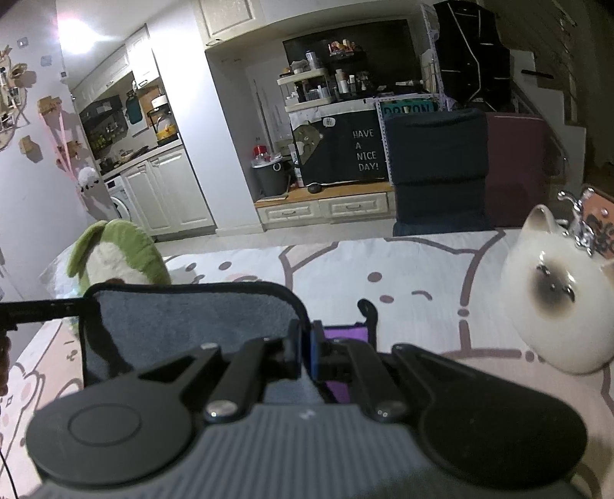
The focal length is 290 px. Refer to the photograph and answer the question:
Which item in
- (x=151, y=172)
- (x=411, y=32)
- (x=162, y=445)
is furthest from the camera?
(x=151, y=172)

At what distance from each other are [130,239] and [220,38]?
5.741ft

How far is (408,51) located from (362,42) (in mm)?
342

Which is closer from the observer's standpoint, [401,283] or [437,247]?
[401,283]

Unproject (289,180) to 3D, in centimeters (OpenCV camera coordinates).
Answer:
(-13.1, -62.6, 215.7)

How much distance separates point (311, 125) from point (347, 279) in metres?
1.688

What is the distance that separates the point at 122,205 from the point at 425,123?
9.303 feet

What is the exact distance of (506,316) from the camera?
0.255 metres

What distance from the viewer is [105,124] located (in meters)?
2.389

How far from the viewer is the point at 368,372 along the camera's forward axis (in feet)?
0.238

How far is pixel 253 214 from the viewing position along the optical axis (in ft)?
7.222

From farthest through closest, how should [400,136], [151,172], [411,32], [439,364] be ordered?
[151,172], [411,32], [400,136], [439,364]

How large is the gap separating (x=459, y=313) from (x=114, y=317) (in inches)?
13.60

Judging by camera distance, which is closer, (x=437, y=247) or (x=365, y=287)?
(x=365, y=287)

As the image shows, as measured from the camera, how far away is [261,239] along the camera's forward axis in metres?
2.170

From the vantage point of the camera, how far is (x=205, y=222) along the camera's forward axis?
2.398m

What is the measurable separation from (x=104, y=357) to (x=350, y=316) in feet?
0.877

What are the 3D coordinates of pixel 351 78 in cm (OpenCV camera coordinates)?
(28.3, -115.0, 151.7)

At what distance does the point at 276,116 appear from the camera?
2124 mm

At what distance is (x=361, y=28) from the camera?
4.975ft

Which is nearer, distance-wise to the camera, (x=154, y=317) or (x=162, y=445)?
(x=162, y=445)

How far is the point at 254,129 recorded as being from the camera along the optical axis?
211.6 centimetres

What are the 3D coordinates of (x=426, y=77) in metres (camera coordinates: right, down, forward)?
(0.805, -1.229, 1.499)
